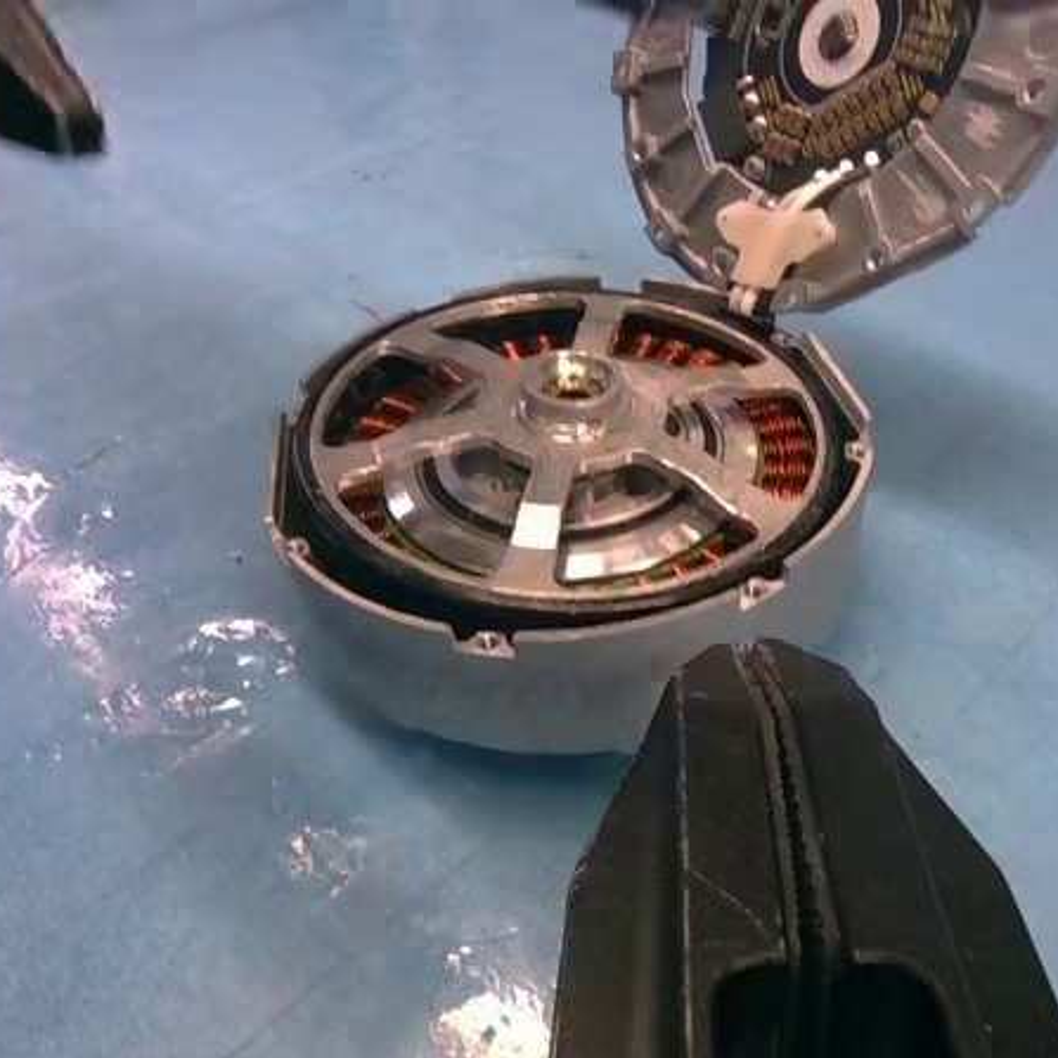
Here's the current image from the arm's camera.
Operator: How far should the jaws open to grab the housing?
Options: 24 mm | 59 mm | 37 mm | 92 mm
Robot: 92 mm
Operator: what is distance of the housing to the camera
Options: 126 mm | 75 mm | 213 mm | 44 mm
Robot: 126 mm
